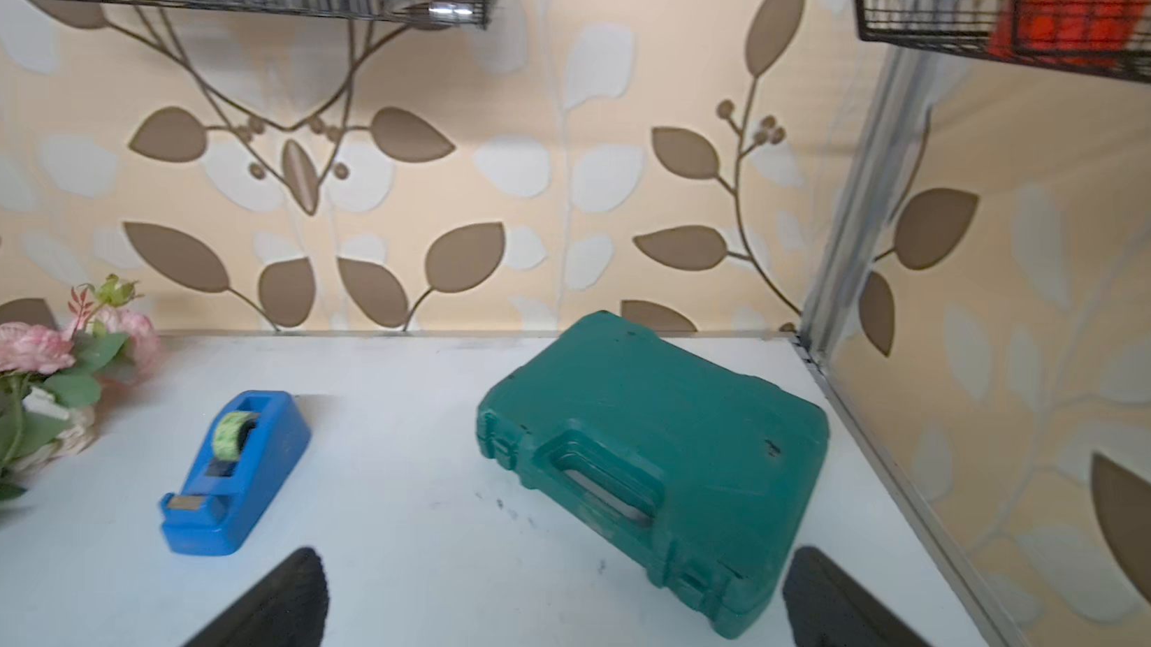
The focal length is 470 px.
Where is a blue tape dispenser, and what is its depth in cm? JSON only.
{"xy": [258, 432], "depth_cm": 38.1}
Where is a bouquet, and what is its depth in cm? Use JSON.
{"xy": [12, 394], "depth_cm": 41.7}
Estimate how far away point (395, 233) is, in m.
0.530
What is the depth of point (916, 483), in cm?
43.6
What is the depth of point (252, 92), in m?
0.461
